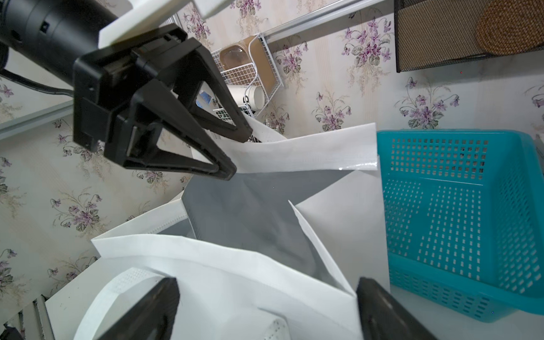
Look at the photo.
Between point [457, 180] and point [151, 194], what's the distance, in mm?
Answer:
909 millimeters
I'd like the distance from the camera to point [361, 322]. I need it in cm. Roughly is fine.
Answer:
9 centimeters
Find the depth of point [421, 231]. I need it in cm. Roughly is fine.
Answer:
41 centimeters
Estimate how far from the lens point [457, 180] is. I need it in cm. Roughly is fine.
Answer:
48 centimeters
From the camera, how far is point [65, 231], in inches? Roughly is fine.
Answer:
23 inches
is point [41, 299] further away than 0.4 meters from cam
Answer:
yep
